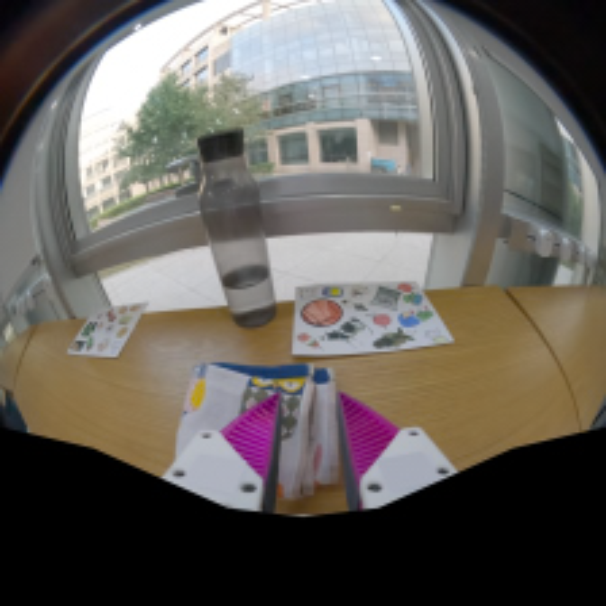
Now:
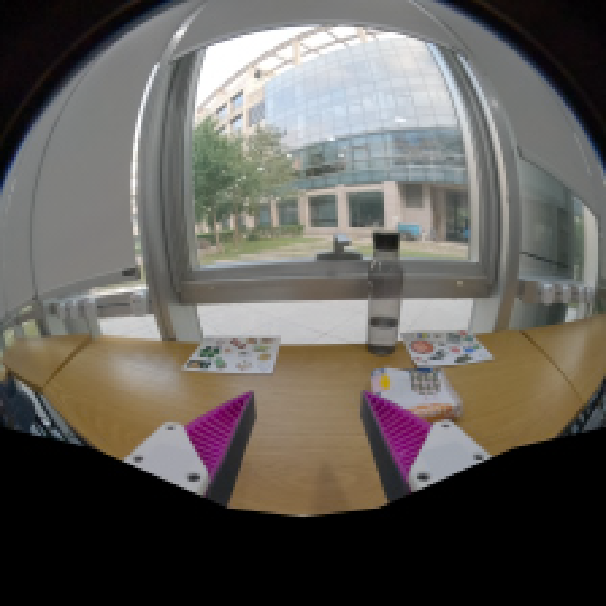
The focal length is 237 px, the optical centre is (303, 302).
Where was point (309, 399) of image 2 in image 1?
[134, 396]
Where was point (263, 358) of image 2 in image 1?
[120, 334]
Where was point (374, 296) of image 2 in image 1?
[214, 239]
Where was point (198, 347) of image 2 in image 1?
[84, 324]
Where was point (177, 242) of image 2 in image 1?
[62, 216]
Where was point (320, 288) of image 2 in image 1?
[179, 233]
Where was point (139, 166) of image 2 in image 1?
out of view
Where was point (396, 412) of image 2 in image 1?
on the gripper
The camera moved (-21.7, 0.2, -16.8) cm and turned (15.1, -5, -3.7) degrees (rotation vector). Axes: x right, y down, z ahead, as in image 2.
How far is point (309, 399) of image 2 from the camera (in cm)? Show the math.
Same point in image 1: (134, 396)
Lens distortion: too large to triangulate
Depth by eye ≈ 37.5 cm
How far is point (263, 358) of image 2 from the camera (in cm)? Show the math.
Same point in image 1: (120, 334)
Lens distortion: too large to triangulate
Depth by eye ≈ 49.5 cm
